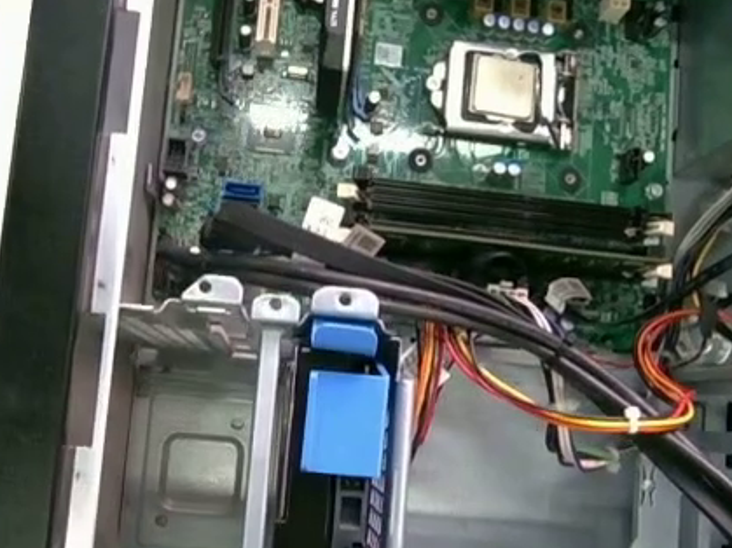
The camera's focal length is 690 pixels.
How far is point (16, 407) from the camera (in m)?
0.154
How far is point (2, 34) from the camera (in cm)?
33.6
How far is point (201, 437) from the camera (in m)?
0.326
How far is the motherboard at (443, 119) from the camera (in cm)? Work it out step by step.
True span ≈ 24.8 cm
Opposite edges: (169, 107), (672, 130)
Span in pixels = sqrt((672 - 169)^2 + (130 - 107)^2) = 504 px
Depth = focal length * true span / span in pixels = 690 * 24.8 / 504 = 34.0 cm
